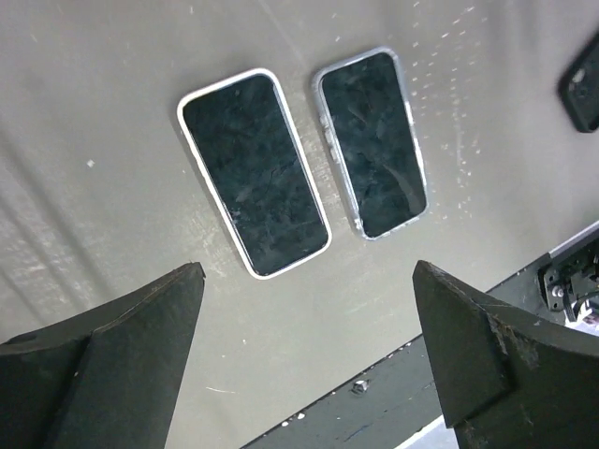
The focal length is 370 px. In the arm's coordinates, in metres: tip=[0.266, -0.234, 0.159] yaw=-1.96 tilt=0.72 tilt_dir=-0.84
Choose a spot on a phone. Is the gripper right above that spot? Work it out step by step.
Phone: pixel (238, 128)
Going straight down, the gripper lands at: (242, 210)
Gap right in the image ≈ -0.001 m
Gap up in the image ≈ 0.060 m
Image right, in the arm's axes = (cos(yaw), sin(yaw)) = (cos(-1.96), sin(-1.96)) = (-0.379, -0.925)
Image up, in the arm's axes = (-sin(yaw), cos(yaw)) = (0.925, -0.379)
Move = gap right * image right + gap up * image up = -0.001 * (-0.379, -0.925) + 0.060 * (0.925, -0.379) = (0.056, -0.022) m
Target = tip + move = (0.266, -0.234) + (0.056, -0.022) = (0.322, -0.256) m
Length of the move = sqrt(0.056^2 + (-0.022)^2) = 0.060 m
Lined up (within 0.02 m)? 0.060 >= 0.02, so no
